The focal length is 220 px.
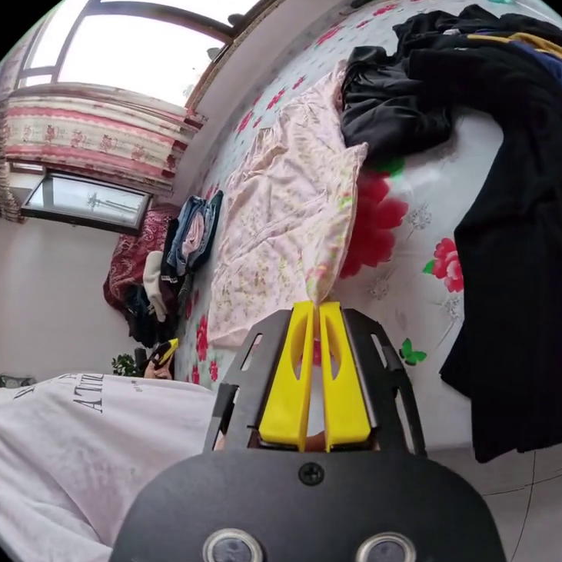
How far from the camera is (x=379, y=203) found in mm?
309

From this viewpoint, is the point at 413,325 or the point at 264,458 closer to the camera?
the point at 264,458

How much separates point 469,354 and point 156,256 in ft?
4.586

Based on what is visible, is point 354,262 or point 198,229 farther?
point 198,229

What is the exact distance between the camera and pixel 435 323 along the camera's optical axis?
206 mm

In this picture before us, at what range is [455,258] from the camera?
0.202m

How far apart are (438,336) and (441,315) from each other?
0.025 m

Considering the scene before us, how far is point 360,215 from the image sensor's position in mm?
336

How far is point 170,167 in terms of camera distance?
66.51 inches

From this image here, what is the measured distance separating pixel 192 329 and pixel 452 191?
3.670 ft

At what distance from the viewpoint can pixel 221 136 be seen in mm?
1529

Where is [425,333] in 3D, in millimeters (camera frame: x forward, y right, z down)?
(213, 170, 58)

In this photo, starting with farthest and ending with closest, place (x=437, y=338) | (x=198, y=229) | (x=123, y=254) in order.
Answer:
(x=123, y=254)
(x=198, y=229)
(x=437, y=338)

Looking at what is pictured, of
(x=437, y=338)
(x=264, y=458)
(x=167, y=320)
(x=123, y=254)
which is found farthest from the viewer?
(x=123, y=254)

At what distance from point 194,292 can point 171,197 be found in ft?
4.616

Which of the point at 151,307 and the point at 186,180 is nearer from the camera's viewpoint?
the point at 151,307

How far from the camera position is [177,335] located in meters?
1.331

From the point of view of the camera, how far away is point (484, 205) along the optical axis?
0.536 ft

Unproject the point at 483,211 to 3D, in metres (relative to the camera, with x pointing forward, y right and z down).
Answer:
(0.164, 0.215, -0.085)

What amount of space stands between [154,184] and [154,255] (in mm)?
1052

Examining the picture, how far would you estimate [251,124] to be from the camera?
1.050m

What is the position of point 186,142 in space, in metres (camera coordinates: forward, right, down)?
(1.523, -0.793, -1.146)

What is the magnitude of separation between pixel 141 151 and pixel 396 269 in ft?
6.979
